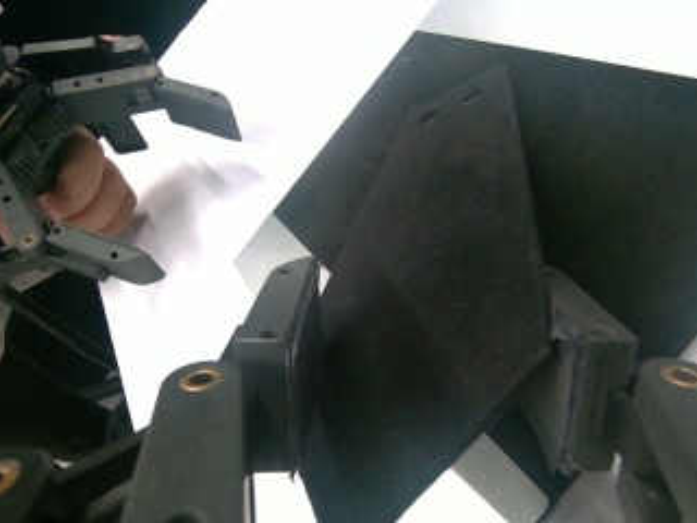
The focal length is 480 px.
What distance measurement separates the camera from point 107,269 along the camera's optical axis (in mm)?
191

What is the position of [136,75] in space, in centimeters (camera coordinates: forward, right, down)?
(22.3, -9.8, -8.6)

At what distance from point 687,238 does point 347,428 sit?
9.0cm

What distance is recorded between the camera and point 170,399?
64mm

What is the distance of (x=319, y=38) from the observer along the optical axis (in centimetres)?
27.3

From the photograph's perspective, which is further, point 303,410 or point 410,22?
point 410,22

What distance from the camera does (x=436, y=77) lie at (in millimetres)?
186

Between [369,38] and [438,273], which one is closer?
[438,273]

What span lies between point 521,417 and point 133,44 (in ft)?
0.784

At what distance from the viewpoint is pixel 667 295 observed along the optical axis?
0.341ft

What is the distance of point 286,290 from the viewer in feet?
0.284

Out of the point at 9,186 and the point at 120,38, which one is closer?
the point at 9,186

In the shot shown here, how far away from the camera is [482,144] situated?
120 millimetres

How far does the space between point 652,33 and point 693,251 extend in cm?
7.5

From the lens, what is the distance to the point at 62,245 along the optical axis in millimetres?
188

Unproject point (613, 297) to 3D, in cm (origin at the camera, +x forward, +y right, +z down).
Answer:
(11.1, 6.4, 0.9)

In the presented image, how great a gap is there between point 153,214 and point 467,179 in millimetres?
248
